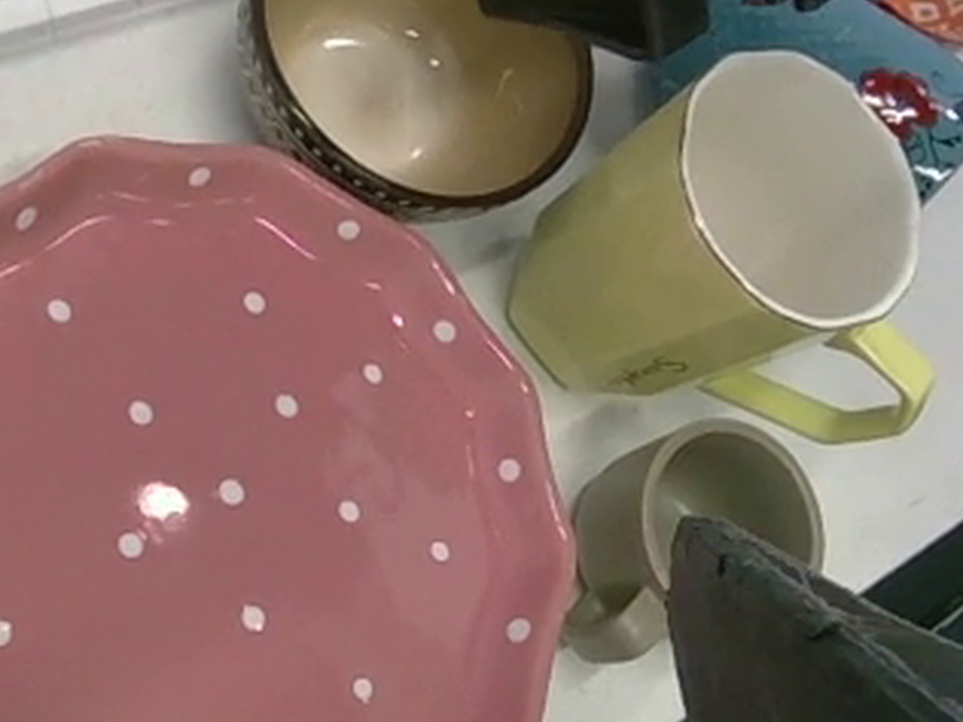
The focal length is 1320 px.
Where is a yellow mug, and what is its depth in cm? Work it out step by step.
Pixel: (675, 312)
Endpoints: (562, 195), (914, 270)
Apparent size = sqrt((914 - 562)**2 + (270 - 195)**2) = 360 px
Actual size ~ 9.9 cm
Depth = focal length * actual size / apparent size = 1320 * 9.9 / 360 = 36.3 cm
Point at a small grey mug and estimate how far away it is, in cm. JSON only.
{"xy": [720, 470], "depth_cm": 41.9}
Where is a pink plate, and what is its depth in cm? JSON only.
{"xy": [190, 431], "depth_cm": 34.2}
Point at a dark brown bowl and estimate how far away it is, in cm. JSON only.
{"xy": [422, 95], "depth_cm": 44.5}
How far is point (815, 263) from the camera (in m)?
0.375
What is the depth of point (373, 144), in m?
0.442
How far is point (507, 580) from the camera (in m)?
0.362
